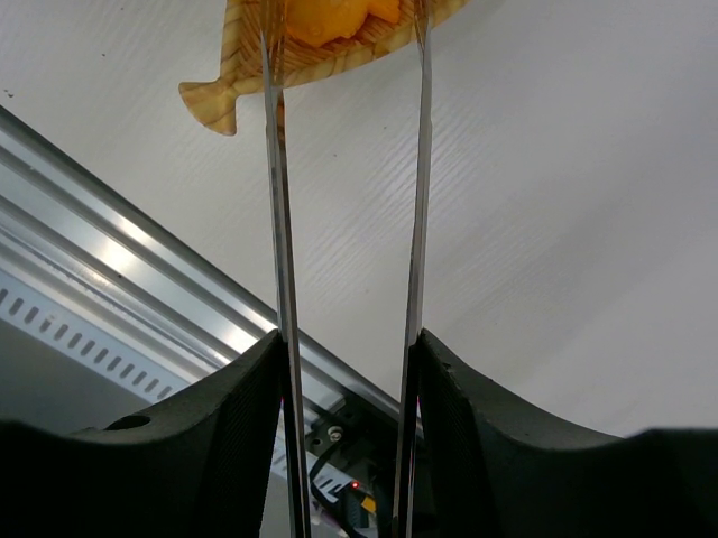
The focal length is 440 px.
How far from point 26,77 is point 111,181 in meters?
0.068

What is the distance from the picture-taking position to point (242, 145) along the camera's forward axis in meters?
0.267

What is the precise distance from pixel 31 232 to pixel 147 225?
0.254ft

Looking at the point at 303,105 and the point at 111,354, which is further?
the point at 111,354

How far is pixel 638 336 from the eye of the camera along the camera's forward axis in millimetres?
349

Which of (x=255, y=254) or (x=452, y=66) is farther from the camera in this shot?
(x=255, y=254)

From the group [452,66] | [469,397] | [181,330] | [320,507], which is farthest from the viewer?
[320,507]

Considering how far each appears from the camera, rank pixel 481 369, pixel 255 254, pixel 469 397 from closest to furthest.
pixel 469 397, pixel 255 254, pixel 481 369

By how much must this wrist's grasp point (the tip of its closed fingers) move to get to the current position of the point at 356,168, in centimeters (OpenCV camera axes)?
(0.2, -8.5, 12.7)

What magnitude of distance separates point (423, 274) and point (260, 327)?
5.06 inches

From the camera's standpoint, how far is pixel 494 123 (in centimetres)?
26.5

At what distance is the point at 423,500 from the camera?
1.109ft

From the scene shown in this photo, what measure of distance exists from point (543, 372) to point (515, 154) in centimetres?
19.1

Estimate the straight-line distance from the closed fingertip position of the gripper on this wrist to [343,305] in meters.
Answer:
0.178

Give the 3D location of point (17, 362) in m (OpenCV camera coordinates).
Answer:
(-0.270, 0.071, 0.343)

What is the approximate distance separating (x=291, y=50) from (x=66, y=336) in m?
0.274

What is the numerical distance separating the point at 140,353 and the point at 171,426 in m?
0.310

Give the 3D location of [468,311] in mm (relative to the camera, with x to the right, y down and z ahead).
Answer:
(82, 29, 332)

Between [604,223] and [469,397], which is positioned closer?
[469,397]

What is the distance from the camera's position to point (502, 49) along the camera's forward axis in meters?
0.245

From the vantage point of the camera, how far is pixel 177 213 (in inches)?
11.31

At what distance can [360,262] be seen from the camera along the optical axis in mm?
309

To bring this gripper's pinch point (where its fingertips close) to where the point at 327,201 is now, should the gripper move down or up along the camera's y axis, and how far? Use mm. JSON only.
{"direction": "up", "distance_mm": 67}

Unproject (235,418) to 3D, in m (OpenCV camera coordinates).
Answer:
(-0.023, 0.027, 0.082)

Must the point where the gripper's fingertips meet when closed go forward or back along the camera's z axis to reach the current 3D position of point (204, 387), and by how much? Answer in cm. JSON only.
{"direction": "back", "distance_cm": 5.7}

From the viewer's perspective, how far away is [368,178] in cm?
28.0

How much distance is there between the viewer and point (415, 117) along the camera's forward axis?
0.262 m
